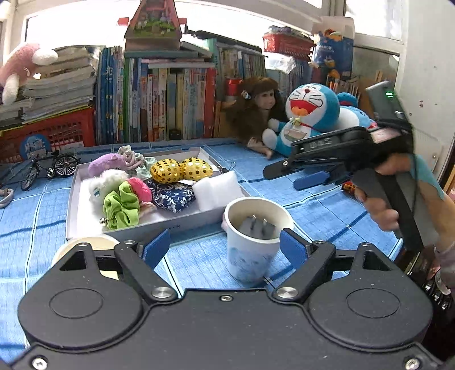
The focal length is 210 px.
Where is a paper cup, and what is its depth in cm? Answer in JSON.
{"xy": [253, 239], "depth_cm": 20.2}
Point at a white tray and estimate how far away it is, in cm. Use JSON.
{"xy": [74, 205], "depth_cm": 29.9}
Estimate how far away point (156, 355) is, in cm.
3.4
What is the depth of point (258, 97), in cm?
58.8
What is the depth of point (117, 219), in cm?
28.1
